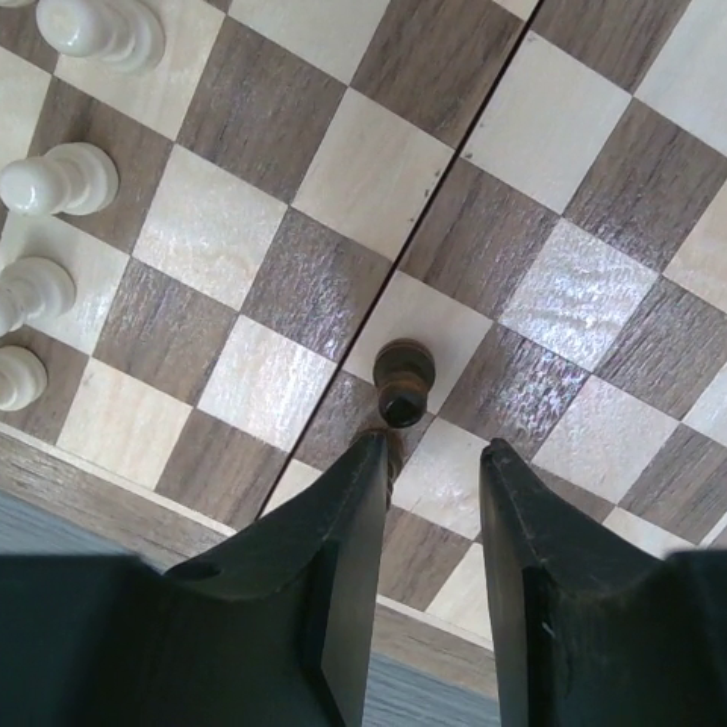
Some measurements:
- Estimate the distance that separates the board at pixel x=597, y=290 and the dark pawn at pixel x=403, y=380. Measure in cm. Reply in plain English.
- About 5.4 centimetres.
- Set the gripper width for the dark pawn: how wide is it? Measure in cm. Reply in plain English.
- Probably around 1.5 centimetres.
